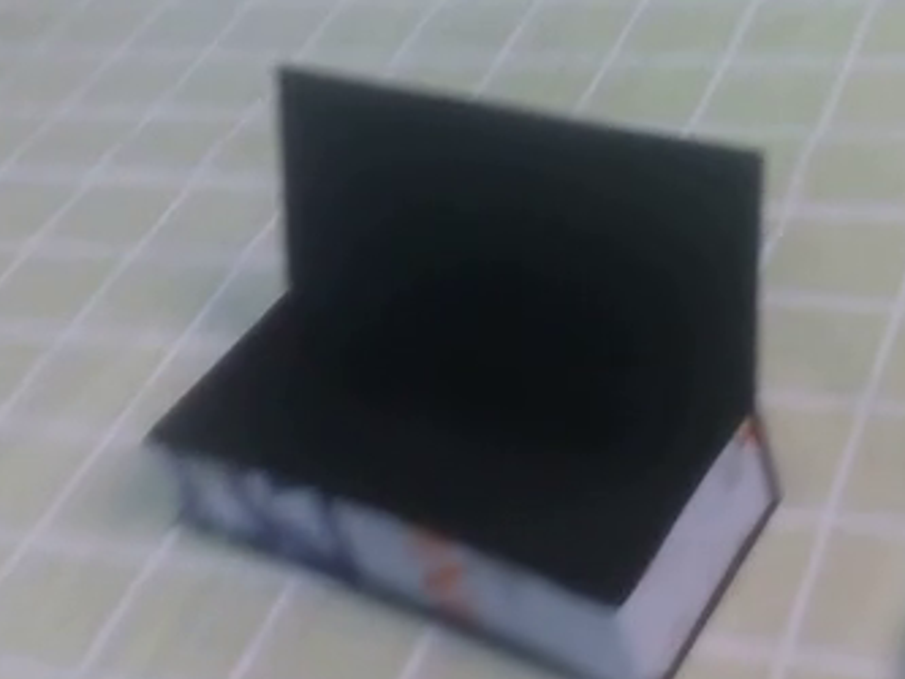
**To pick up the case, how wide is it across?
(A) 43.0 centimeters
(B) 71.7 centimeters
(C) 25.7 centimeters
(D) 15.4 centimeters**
(D)

